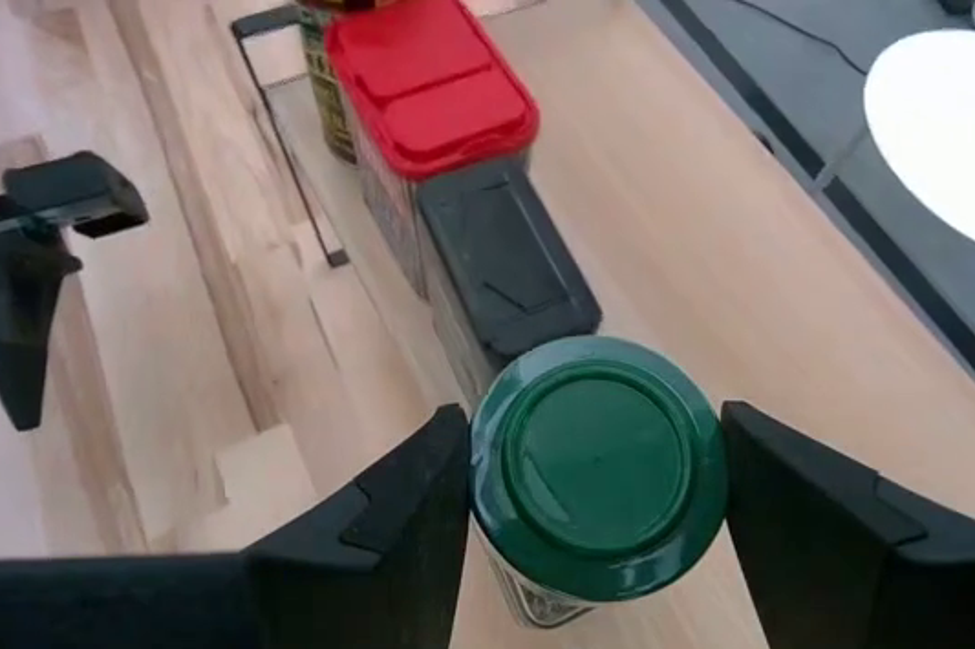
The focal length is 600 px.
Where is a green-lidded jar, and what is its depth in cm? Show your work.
Location: (597, 467)
Endpoints: (552, 342), (640, 596)
Span in pixels = sqrt((640 - 552)^2 + (596 - 342)^2) = 269 px
Real span ≈ 4.4 cm
Distance from the camera = focal length * real span / span in pixels = 600 * 4.4 / 269 = 9.8 cm
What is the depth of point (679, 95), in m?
0.297
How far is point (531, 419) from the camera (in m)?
0.100
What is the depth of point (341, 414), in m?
0.362
